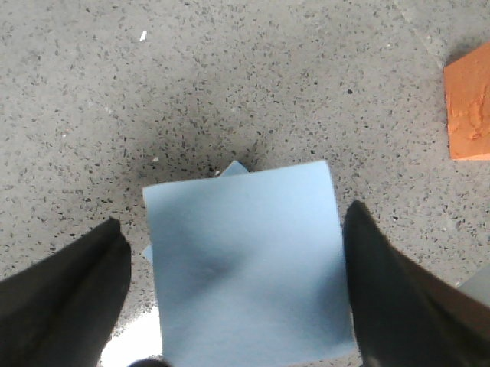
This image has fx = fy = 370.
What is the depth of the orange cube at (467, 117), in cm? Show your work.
True size ≈ 6.4 cm
Opposite edges: (467, 55), (467, 159)
Size in pixels = 159 − 55 = 104 px
Depth = focal length × true size ÷ size in pixels = 370 × 6.4 ÷ 104 = 22.8 cm
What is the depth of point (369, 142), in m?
0.24
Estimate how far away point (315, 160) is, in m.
0.24
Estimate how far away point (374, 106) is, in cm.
24.7
